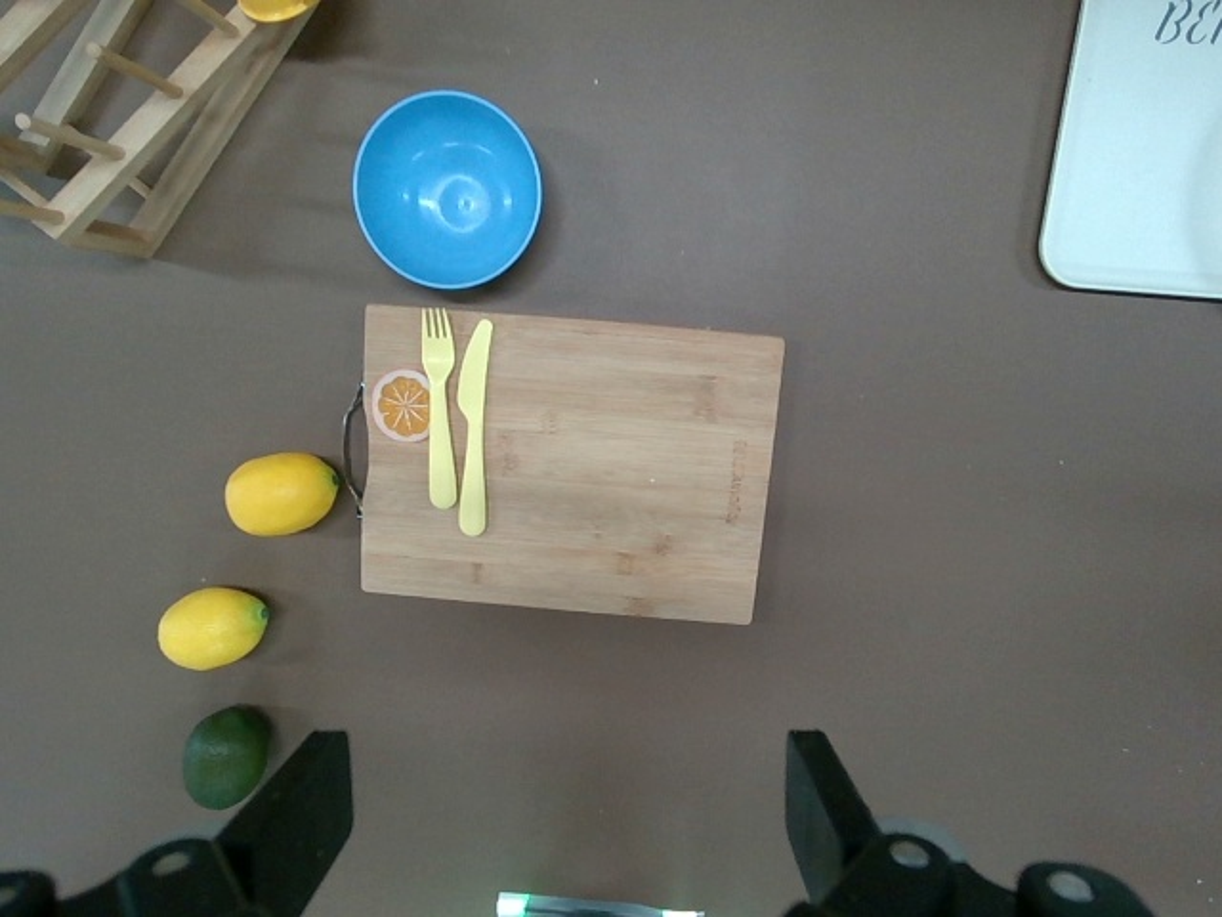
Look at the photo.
left or right: which way does the orange at x=401, y=396 go to reach the cutting board at x=631, y=434? right
Estimate the width of the orange at x=401, y=396: is it below 30 mm? no
